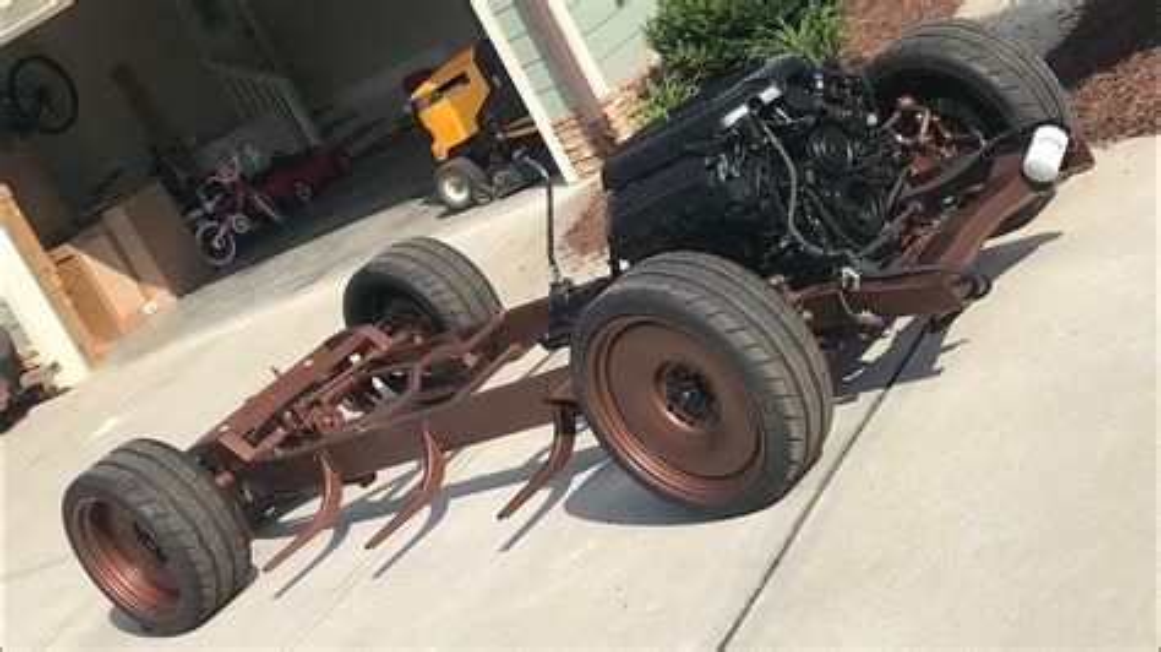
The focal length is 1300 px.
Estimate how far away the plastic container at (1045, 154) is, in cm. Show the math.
Edge pixels: (1054, 125), (1036, 183)
True size ≈ 19.7 cm
Size in pixels = √((1054 − 1036)² + (183 − 125)²) = 61 px
Depth = focal length × true size / size in pixels = 1300 × 19.7 / 61 = 419.8 cm
